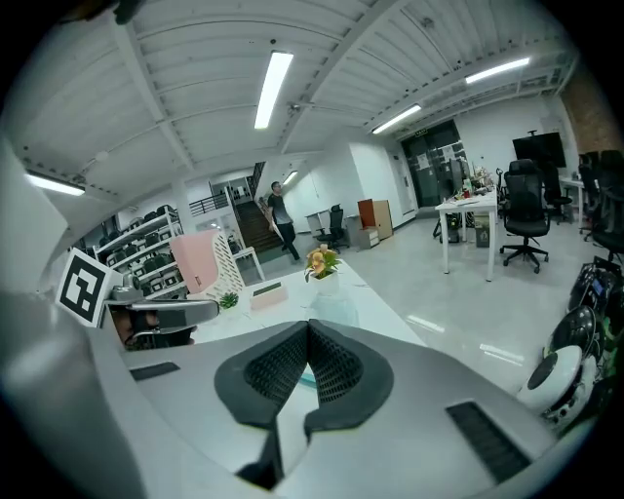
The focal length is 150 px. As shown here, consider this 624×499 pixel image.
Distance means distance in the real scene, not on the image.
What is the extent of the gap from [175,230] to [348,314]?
3.303 m

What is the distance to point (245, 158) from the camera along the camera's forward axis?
2.886 m

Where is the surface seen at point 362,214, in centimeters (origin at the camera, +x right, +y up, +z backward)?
(119.8, 73.9, -323.6)

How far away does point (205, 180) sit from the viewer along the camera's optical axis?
3.695 meters

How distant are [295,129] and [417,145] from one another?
3723mm

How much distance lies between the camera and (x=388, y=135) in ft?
11.459

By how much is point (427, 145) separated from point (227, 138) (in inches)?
201.74

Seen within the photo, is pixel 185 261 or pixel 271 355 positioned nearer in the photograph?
pixel 271 355

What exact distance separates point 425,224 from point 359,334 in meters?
4.294

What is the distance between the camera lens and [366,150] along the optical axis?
3133 mm

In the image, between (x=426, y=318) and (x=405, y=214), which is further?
(x=405, y=214)

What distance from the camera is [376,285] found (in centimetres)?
164.6

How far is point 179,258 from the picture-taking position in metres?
0.386

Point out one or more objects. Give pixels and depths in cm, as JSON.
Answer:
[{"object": "pouch", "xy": [336, 310], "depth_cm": 28.2}]

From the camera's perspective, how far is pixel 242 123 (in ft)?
6.331

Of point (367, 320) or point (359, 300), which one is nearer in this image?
point (367, 320)

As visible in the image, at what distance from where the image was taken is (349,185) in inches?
132.40

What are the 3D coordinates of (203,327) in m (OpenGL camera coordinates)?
(-0.383, -0.291, -0.420)
